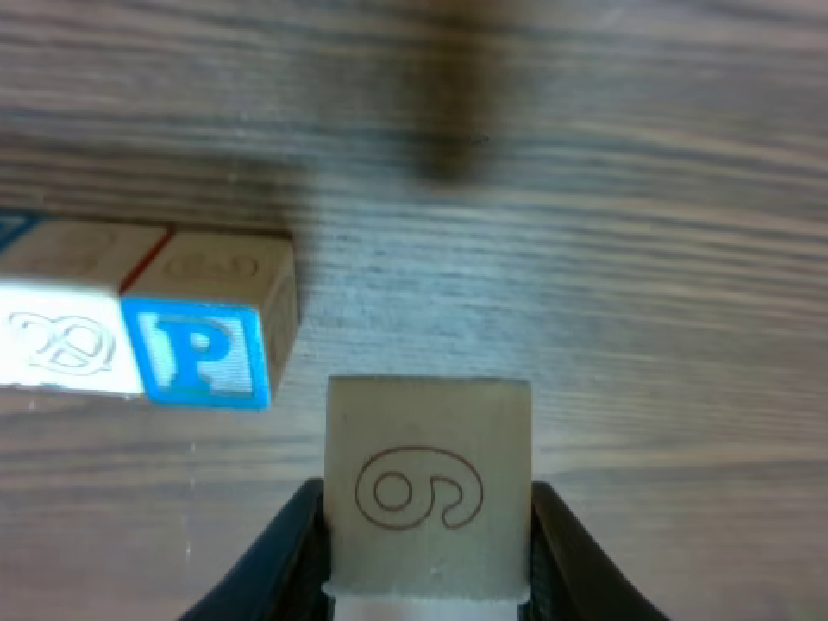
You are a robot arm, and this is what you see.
**Am I right that the blue-edged block at pixel (197, 338) is wider than 70 mm?
(A) No (B) Yes**
A

**What's the depth of the blue-edged block at pixel (197, 338) in this frame?
(A) 254 mm (B) 119 mm (C) 543 mm (D) 1159 mm**
B

**What's the range from the camera to the cream pretzel-marked block at pixel (52, 282)?
(A) 67 mm (B) 115 mm**
B

